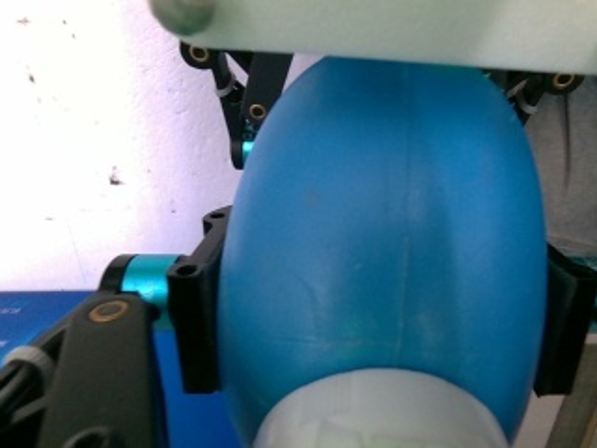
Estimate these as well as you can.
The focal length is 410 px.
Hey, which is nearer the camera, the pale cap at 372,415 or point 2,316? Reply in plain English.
Going with the pale cap at 372,415.

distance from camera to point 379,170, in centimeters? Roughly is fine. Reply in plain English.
Point 379,170 sits about 6 cm away.

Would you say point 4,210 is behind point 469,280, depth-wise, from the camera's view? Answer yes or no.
Yes.

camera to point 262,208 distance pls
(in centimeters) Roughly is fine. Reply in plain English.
Its depth is about 7 cm.

